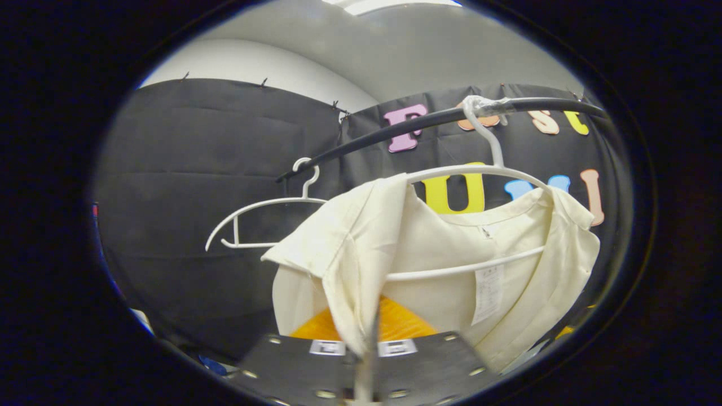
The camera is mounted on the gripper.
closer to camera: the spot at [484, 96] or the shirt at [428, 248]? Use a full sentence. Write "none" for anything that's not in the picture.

When the spot at [484, 96] and the shirt at [428, 248] are compared by distance to the camera, the closer is the shirt at [428, 248].

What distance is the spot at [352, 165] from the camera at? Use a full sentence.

The spot at [352, 165] has a depth from the camera of 108.7 centimetres.

